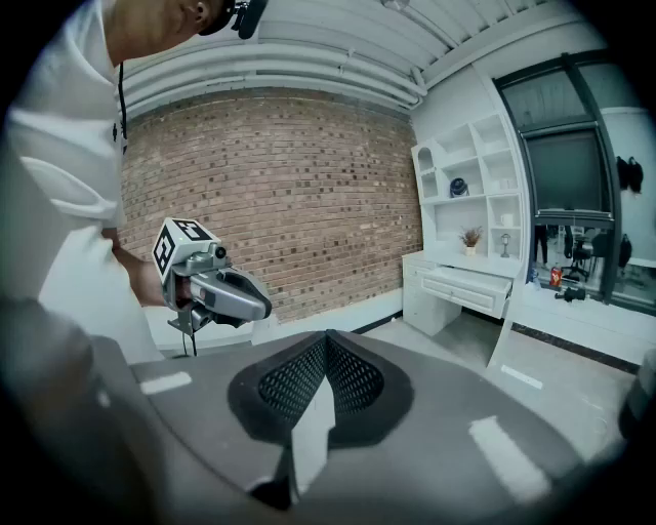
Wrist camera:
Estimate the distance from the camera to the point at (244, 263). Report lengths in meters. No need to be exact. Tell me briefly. 1.1 m.
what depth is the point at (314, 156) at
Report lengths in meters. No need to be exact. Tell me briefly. Maybe 1.2 m.
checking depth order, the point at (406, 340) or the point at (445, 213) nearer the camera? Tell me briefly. Closer: the point at (406, 340)
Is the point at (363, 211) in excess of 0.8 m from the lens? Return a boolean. True
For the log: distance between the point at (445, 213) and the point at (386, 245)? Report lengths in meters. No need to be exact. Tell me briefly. Close to 0.8 m.
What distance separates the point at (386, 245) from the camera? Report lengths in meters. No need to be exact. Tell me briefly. About 1.6 m.
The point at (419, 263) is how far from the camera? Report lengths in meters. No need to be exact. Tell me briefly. The camera is 1.3 m from the point at (419, 263).
